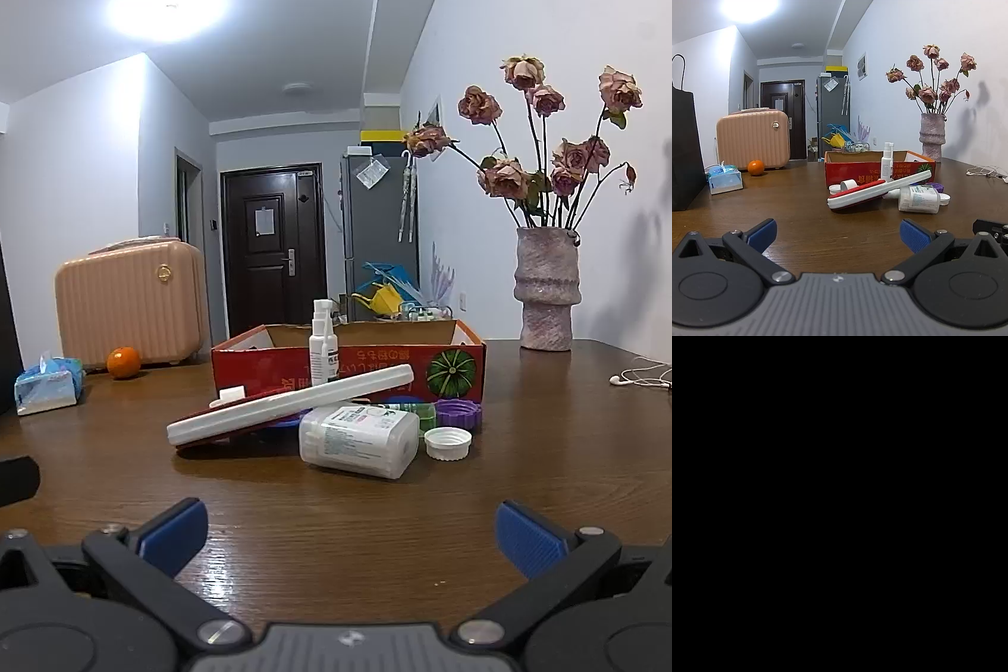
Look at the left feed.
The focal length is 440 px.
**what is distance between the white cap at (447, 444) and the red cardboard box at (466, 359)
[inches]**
6.1 inches.

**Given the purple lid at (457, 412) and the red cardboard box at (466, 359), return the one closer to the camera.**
The purple lid.

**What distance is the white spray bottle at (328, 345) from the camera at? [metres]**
0.436 metres.

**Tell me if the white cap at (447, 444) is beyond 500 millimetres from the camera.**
Nope.

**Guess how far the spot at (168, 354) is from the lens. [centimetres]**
79.5 centimetres.

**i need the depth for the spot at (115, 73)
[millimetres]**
2614 millimetres.

